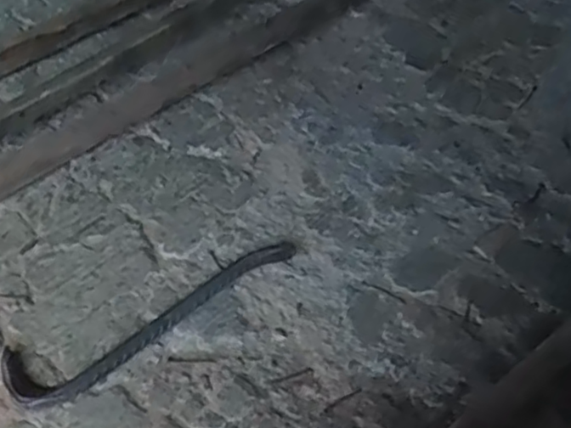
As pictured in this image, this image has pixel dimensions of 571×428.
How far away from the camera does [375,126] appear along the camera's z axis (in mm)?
860

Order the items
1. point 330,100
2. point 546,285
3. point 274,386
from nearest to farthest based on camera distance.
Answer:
1. point 274,386
2. point 546,285
3. point 330,100

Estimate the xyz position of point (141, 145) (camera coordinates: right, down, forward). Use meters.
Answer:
(-0.169, -0.079, 0.801)

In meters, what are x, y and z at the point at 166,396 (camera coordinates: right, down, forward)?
(-0.109, 0.166, 0.612)

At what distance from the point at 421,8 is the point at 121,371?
2.236 feet

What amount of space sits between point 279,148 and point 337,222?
130mm

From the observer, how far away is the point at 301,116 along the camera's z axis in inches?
33.91

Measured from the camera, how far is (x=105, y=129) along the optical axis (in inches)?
31.38

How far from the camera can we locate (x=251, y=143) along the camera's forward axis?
0.822 m

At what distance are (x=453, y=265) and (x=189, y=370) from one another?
299 millimetres

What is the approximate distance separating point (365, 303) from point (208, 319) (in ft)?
0.522

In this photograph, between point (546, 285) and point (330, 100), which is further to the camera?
point (330, 100)

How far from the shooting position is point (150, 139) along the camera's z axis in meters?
0.810

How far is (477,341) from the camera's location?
0.668 metres

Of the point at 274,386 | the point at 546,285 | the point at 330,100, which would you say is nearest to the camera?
the point at 274,386

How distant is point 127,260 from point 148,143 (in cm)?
16.8

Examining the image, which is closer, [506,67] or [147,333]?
[147,333]

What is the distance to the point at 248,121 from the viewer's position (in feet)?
2.757

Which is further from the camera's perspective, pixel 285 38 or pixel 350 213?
pixel 285 38

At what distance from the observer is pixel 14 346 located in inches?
24.90

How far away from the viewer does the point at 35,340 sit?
638 millimetres

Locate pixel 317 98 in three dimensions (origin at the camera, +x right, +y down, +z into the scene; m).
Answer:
(0.041, -0.148, 0.891)

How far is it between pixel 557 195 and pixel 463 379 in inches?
11.14
